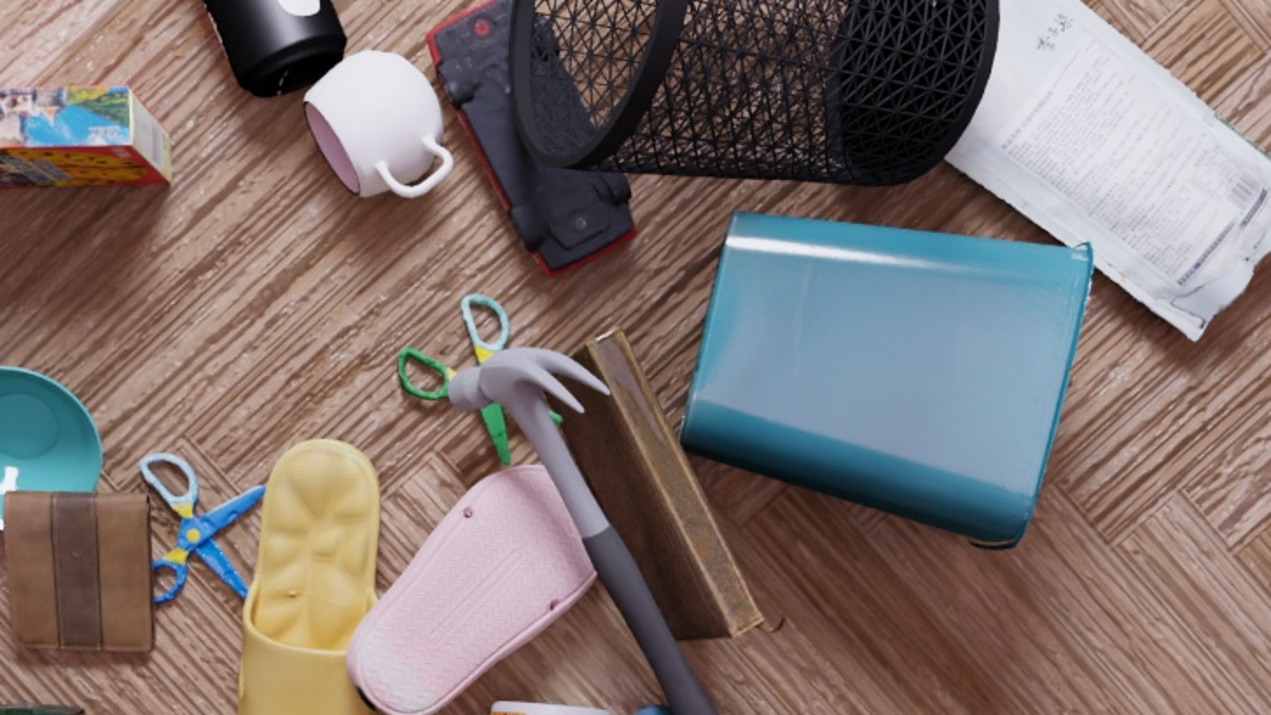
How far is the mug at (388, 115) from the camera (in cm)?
107.0
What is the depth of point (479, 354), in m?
1.114
